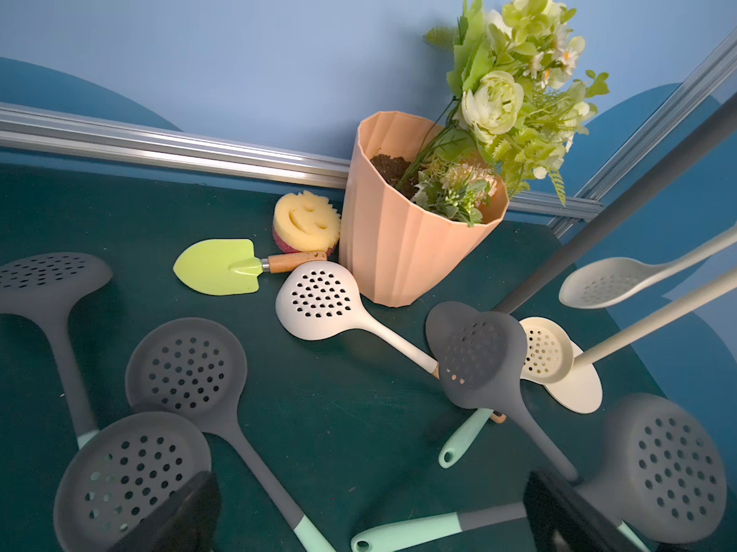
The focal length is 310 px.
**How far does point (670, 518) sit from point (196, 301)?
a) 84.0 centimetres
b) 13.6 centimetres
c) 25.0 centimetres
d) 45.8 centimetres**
d

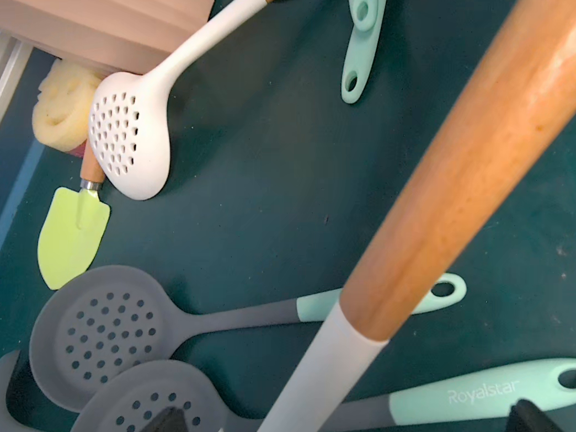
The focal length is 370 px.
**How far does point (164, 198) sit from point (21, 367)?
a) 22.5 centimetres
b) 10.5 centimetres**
a

